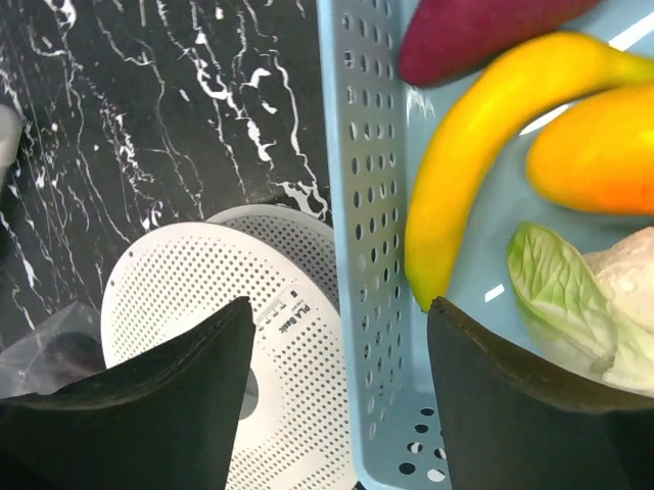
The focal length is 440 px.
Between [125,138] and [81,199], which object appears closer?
[125,138]

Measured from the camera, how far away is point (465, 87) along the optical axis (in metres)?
0.227

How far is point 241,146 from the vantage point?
11.87 inches

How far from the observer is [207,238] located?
0.807ft

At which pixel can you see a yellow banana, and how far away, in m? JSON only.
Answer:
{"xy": [483, 132], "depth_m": 0.201}

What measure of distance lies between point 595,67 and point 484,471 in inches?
6.90

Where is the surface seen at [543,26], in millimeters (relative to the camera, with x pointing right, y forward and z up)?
(91, 182, 92)

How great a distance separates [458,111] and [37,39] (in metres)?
0.346

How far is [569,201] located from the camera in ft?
0.623

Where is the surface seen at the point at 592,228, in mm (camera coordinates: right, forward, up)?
(135, 218, 9)

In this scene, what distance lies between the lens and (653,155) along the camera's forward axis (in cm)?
15.8

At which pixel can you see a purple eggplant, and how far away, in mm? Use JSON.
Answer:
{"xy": [473, 31], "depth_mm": 188}

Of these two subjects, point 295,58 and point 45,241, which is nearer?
point 295,58

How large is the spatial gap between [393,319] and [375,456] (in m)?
0.070

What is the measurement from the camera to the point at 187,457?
8.8 cm

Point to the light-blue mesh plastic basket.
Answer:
[361,205]

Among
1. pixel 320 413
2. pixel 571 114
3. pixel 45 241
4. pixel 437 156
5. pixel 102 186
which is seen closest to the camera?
pixel 571 114

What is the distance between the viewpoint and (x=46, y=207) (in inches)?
15.94

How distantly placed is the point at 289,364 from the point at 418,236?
0.323 ft

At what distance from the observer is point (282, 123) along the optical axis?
0.933 ft
